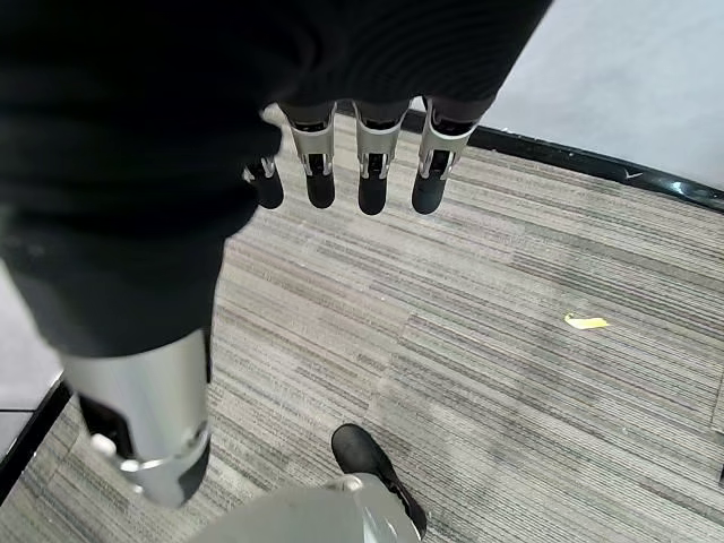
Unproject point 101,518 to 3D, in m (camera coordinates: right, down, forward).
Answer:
(-0.435, 0.414, 0.642)

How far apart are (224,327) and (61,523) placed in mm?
456

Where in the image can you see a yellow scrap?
(585,322)

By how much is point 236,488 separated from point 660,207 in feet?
2.848

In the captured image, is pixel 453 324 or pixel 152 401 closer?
pixel 152 401

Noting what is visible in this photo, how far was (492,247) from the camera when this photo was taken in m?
0.657

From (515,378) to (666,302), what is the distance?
0.870ft

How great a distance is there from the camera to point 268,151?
0.232 ft

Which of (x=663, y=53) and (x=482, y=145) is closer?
(x=663, y=53)

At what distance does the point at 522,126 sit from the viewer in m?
0.663

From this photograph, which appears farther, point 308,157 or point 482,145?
point 482,145

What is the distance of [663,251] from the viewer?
0.590 m

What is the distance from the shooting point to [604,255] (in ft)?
1.999

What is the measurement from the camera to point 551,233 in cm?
64.1

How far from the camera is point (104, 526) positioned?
2.088 ft

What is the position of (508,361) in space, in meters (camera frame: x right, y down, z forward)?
(0.270, 0.120, 0.588)

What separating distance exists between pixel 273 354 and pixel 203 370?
24.59 inches

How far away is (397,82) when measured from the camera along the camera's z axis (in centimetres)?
7.0
